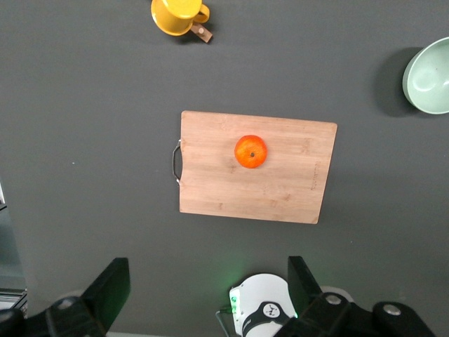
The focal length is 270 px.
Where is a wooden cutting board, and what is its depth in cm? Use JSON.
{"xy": [283, 189], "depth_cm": 61.8}
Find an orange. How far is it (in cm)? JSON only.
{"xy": [250, 151], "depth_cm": 53.7}
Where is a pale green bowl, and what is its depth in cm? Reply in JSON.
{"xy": [426, 75], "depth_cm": 53.9}
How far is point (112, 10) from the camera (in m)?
0.526
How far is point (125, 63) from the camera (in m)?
0.556
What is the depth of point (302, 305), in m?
0.122
